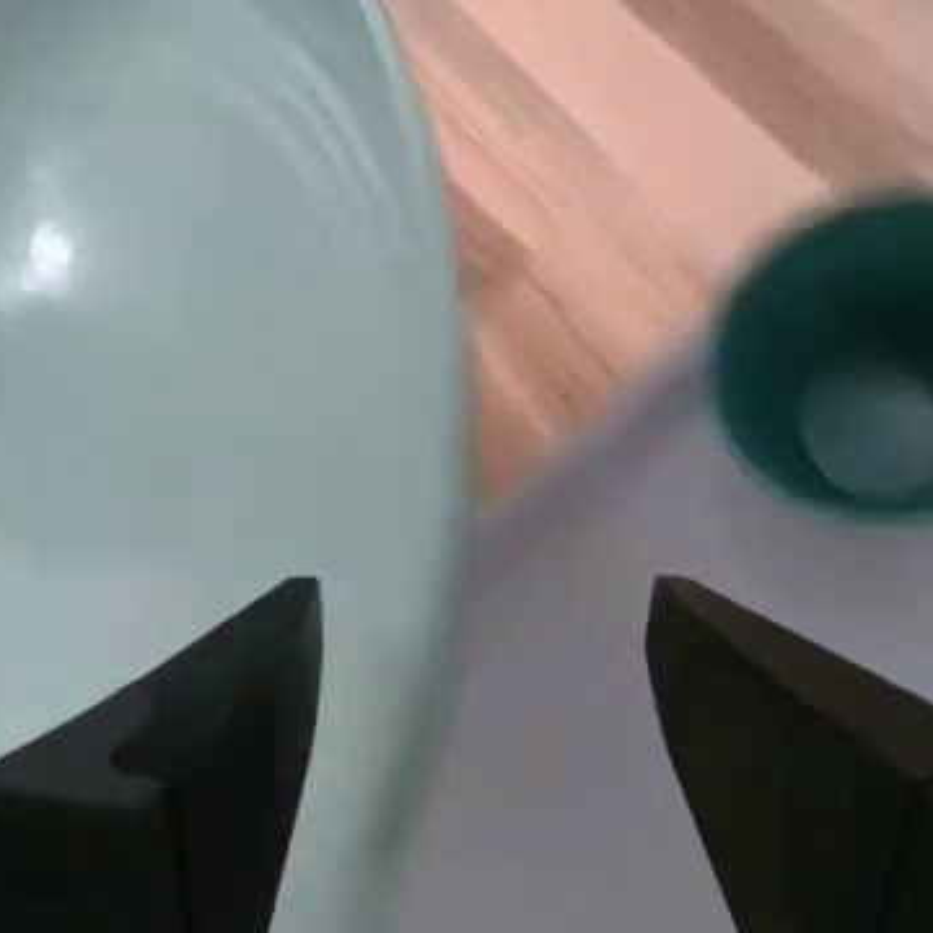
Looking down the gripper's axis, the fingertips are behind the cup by 18 cm.
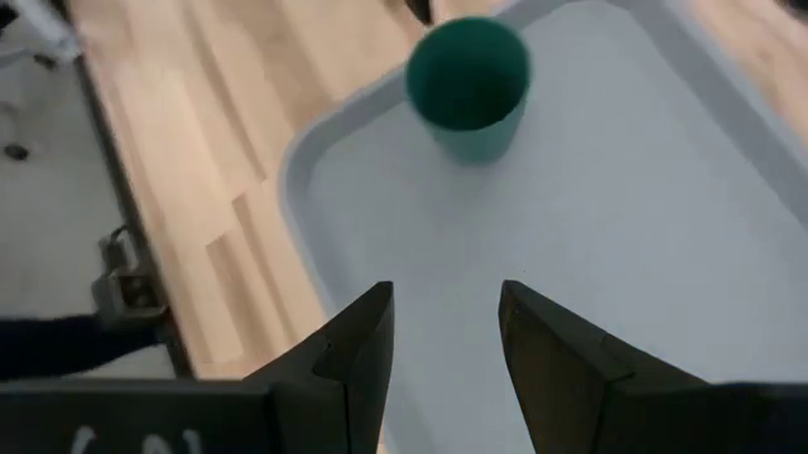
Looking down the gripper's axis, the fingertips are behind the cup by 22 cm.
